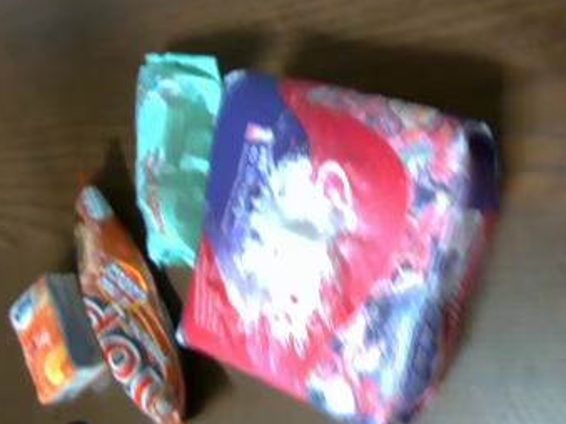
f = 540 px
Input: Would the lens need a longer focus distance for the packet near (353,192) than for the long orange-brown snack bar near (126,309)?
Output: no
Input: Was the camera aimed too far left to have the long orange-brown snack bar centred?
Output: no
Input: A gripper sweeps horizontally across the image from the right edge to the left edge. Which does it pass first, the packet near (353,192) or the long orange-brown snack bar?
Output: the packet
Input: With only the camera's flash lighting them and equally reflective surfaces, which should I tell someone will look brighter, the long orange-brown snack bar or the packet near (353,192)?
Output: the packet
